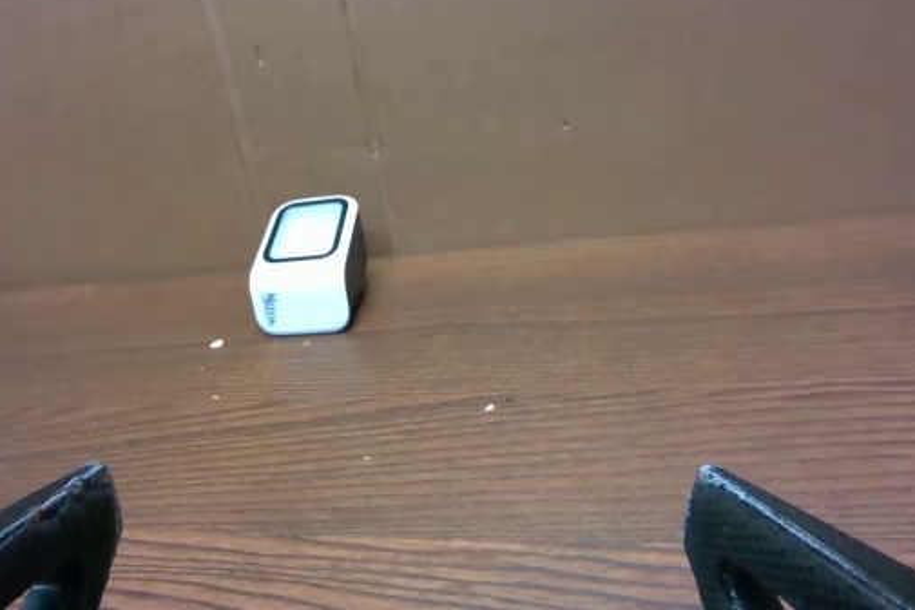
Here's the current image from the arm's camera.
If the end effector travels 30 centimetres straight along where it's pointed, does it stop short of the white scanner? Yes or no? yes
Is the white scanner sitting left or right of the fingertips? left
